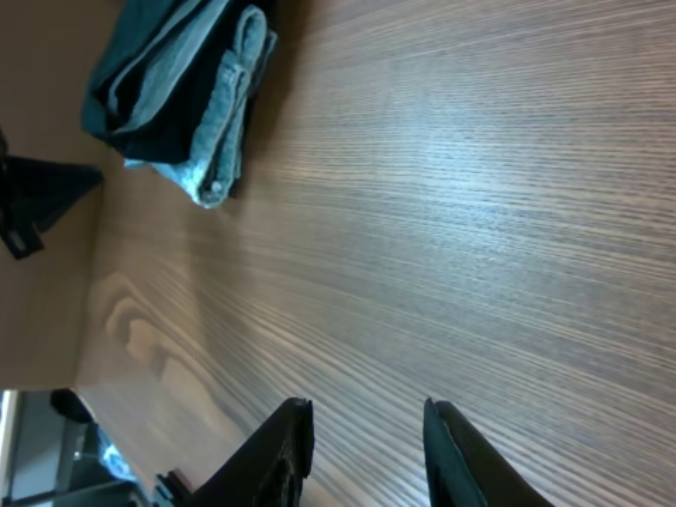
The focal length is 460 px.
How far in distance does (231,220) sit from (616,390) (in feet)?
1.27

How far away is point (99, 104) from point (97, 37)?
15.47 inches

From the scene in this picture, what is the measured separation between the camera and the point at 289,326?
40.6 centimetres

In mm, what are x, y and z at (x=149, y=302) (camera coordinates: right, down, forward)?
(-247, 64, 621)

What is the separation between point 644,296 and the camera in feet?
0.70

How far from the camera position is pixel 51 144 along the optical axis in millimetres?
752

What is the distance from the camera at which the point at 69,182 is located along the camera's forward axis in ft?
1.47

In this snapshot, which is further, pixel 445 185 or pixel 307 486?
pixel 307 486

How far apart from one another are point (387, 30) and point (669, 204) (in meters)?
0.24

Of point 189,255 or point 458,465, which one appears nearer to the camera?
point 458,465

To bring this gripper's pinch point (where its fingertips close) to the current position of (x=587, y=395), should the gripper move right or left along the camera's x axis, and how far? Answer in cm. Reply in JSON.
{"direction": "right", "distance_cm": 12.3}

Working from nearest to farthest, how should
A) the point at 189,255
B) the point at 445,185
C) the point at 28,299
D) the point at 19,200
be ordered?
the point at 445,185
the point at 19,200
the point at 189,255
the point at 28,299

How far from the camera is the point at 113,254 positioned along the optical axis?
0.74 meters

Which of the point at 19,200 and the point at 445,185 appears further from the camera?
the point at 19,200

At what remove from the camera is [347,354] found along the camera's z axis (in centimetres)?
35.3

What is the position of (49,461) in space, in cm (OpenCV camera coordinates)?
(-129.6, 93.9, 213.7)

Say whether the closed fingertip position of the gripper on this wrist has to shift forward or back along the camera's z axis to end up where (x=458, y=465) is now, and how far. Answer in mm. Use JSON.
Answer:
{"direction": "back", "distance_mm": 24}

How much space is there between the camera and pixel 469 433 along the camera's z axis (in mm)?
73

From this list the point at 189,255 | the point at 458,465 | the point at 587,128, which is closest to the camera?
the point at 458,465

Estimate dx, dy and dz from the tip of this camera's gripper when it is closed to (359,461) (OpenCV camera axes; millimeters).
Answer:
(10, 118, 240)

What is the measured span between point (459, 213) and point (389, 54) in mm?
146

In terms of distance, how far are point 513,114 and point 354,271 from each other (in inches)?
6.32

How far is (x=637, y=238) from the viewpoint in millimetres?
217

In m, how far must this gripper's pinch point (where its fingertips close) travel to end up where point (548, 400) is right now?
0.19

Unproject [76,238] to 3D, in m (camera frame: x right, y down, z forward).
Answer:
(-0.438, -0.025, 0.794)

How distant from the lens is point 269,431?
7.6 cm

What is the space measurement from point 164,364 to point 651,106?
55.4 cm
